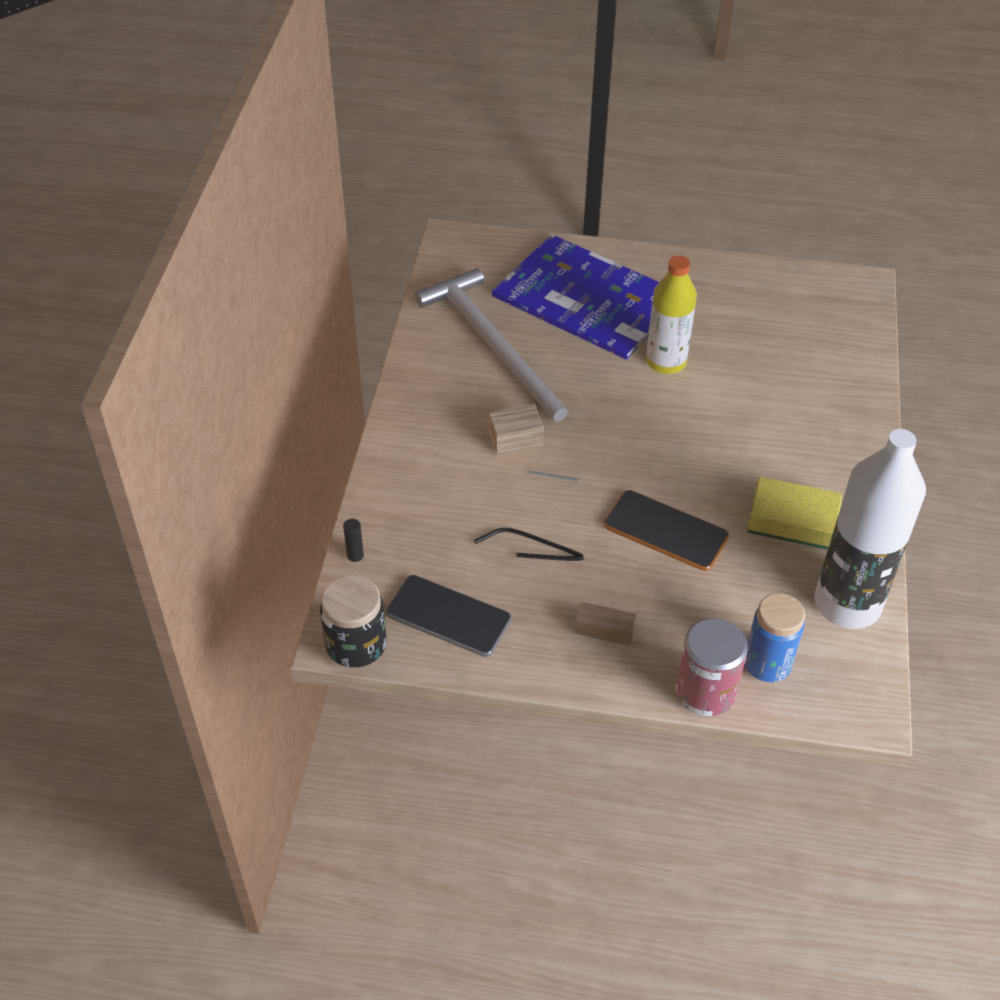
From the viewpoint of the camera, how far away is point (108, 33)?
165.58 inches

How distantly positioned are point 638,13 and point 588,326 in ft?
8.217

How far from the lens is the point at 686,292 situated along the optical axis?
1.982 meters

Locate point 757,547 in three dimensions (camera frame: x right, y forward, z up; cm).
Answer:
(34.5, 187.7, -6.4)

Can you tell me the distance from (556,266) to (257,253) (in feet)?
1.776

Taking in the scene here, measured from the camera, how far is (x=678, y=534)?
188.0 cm

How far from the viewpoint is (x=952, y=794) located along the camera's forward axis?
101.64 inches

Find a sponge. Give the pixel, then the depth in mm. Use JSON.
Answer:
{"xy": [794, 512], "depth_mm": 1868}

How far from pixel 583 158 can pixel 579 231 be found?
0.313 m

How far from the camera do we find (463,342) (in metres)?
2.130

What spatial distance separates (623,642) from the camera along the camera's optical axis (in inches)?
69.71

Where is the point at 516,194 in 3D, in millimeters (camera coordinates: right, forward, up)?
(44, 3719, 812)

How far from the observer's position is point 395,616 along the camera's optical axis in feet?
5.872

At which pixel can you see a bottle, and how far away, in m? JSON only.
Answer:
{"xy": [871, 534], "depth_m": 1.651}

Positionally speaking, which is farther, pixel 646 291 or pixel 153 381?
pixel 646 291

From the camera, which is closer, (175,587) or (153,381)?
(153,381)

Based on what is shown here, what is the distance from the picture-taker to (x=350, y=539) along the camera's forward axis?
5.967ft

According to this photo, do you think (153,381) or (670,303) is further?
(670,303)

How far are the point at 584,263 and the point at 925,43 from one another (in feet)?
8.158
